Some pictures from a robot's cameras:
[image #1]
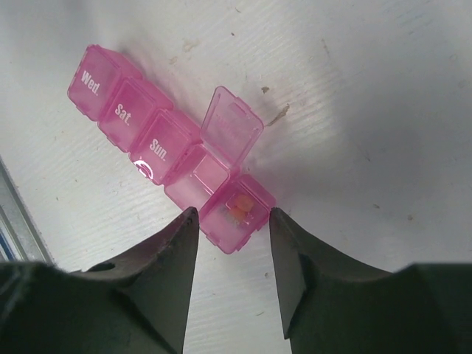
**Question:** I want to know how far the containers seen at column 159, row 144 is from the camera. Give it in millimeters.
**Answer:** 163 mm

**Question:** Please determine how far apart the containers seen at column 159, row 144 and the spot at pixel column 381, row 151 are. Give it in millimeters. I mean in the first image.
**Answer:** 119 mm

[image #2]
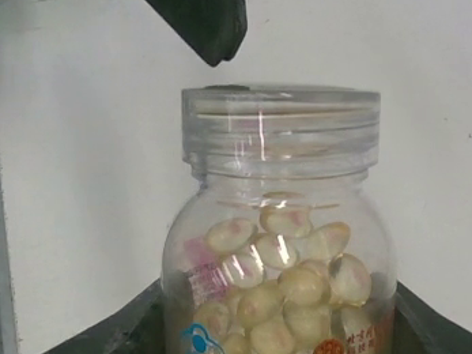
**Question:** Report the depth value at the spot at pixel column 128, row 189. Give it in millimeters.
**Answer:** 448 mm

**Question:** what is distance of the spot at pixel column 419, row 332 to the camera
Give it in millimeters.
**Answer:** 93 mm

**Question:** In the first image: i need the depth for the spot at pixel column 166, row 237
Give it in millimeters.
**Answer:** 101 mm

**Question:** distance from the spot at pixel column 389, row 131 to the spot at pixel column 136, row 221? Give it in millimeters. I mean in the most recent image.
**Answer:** 240 mm

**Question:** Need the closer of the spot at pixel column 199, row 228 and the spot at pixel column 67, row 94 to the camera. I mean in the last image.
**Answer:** The spot at pixel column 199, row 228

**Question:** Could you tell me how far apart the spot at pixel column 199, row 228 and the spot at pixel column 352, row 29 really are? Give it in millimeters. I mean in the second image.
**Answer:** 506 mm

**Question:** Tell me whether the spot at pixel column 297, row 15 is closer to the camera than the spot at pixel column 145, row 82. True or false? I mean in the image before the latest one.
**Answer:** True

